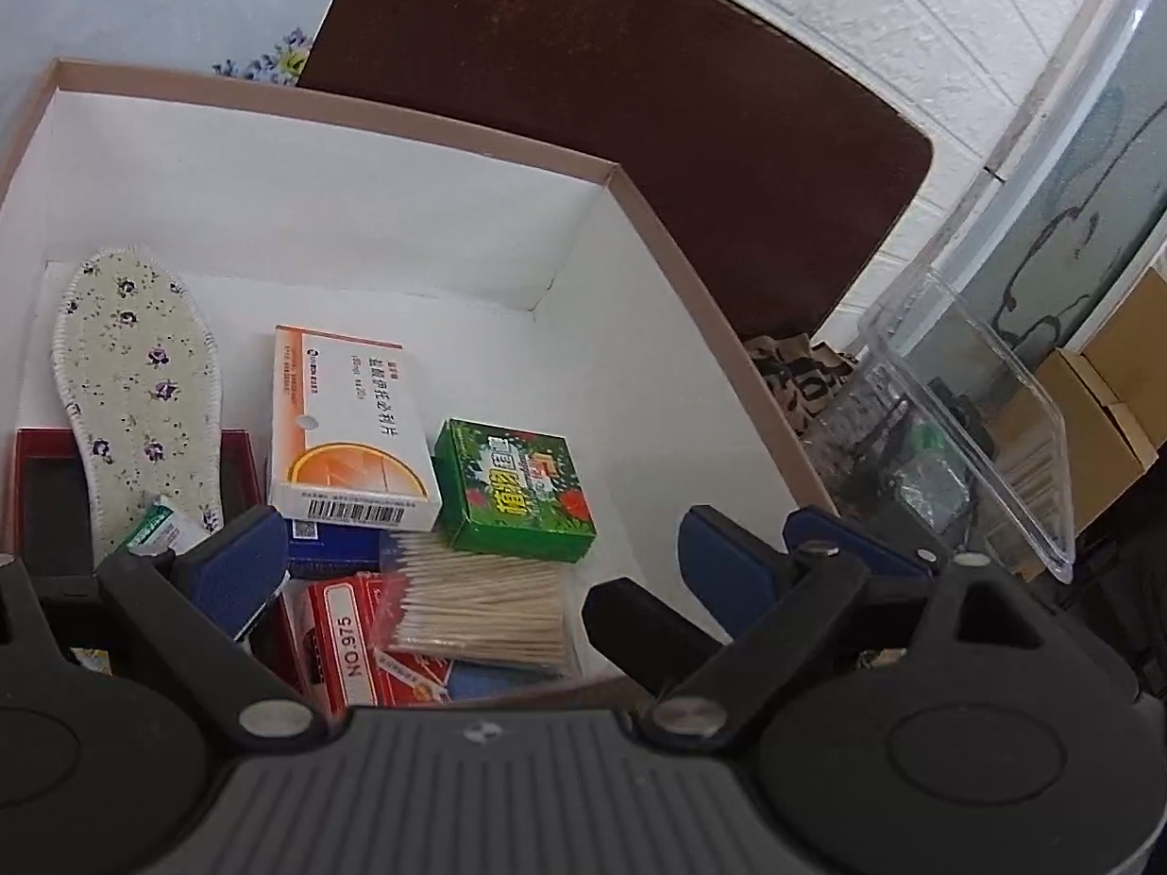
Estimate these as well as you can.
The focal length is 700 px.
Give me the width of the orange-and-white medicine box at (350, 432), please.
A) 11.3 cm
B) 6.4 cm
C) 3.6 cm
B
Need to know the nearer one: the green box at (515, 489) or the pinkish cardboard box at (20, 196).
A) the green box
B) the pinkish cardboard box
B
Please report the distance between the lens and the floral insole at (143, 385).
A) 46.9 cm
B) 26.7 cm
B
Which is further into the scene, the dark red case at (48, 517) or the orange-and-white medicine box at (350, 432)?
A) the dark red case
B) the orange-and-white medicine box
B
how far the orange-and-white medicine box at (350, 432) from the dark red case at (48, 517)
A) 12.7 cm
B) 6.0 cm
A
